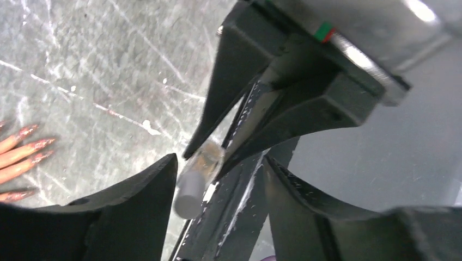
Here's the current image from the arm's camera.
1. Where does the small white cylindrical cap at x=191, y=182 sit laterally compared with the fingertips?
Left: 16 millimeters.
